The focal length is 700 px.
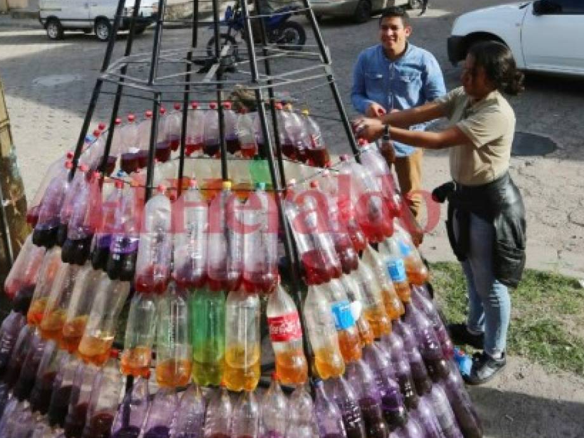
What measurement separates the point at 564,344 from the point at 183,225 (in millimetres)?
2759

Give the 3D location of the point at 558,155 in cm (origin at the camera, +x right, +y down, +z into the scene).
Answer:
(298, -71, 799)

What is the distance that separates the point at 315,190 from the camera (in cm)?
301

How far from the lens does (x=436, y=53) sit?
43.3 feet

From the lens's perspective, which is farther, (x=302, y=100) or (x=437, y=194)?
(x=302, y=100)

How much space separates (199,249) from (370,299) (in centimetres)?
79

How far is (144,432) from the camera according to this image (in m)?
2.81

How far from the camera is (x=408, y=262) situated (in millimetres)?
3333

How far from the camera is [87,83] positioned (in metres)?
13.1

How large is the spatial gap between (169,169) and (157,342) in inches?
62.1

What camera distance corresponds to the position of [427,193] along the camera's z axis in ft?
22.4

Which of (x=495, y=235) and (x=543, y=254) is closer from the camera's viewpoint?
(x=495, y=235)

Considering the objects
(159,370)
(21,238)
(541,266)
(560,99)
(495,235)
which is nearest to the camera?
(159,370)

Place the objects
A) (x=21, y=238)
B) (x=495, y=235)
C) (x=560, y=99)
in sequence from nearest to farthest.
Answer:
1. (x=495, y=235)
2. (x=21, y=238)
3. (x=560, y=99)

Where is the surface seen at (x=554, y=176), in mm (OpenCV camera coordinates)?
(2713, -437, 7387)

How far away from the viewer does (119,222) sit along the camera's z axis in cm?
293

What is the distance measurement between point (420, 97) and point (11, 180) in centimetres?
281

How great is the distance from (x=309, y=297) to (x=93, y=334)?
3.00ft

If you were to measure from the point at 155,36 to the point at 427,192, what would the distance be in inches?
175

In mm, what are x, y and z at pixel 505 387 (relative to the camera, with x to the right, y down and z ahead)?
(1218, 963, 4073)

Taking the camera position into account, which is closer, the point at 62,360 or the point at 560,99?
the point at 62,360

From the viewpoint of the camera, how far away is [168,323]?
2.83m

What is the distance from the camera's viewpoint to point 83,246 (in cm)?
298
